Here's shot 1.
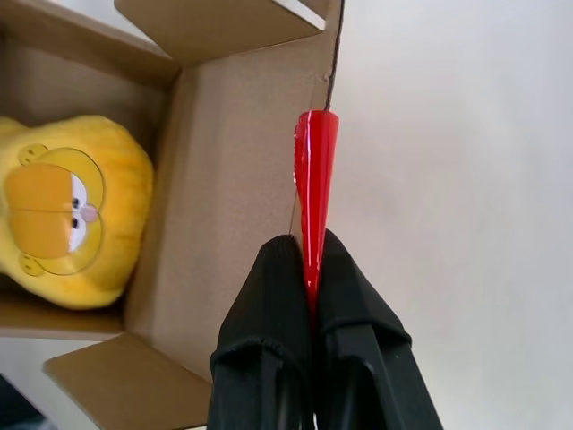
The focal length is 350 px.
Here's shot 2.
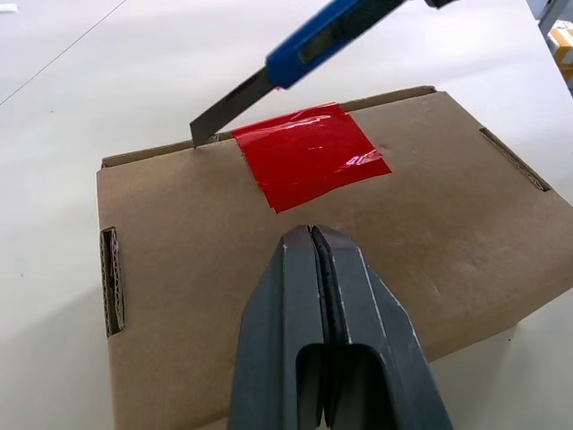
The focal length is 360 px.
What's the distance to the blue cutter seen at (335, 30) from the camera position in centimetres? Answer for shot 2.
I'd estimate 10.3 centimetres.
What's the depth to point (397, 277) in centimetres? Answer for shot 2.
It's about 10.2 centimetres away.
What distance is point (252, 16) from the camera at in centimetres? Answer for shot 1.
Approximately 12.0 centimetres.
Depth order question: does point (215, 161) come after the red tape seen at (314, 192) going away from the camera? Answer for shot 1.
yes
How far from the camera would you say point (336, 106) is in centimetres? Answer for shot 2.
15.2 centimetres.
